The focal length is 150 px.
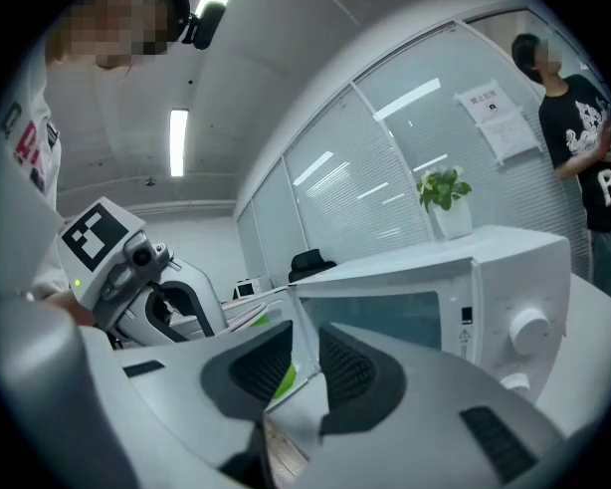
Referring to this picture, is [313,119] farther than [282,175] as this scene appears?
No

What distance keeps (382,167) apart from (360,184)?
20.4cm

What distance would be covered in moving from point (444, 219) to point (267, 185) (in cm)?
217.4

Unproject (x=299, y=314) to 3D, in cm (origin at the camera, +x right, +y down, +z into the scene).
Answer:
(-1.6, 16.7, 33.9)

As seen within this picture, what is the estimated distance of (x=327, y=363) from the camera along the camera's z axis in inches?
3.47

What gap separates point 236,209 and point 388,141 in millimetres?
3132

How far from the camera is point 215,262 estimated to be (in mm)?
2892

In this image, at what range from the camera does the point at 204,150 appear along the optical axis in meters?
2.42

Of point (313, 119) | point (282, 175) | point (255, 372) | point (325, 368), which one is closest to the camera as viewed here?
point (255, 372)

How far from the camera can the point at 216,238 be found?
3032 millimetres

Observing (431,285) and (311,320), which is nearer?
(431,285)

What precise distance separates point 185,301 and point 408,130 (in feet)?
4.21

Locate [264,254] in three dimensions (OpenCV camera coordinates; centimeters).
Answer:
(-66.9, 16.0, 237.3)

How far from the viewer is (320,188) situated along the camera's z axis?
1.35 m

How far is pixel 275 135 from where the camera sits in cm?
177.6

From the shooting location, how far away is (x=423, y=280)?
0.14 meters

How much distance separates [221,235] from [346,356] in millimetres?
3588

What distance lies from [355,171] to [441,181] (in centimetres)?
98.5

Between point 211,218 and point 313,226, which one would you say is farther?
point 211,218

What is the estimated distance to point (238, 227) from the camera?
10.552ft

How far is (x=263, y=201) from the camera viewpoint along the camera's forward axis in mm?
2207

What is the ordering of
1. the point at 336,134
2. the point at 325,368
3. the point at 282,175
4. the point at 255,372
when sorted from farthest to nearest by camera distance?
the point at 282,175, the point at 336,134, the point at 325,368, the point at 255,372

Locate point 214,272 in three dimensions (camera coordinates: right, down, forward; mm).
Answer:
(-1897, 573, 2826)
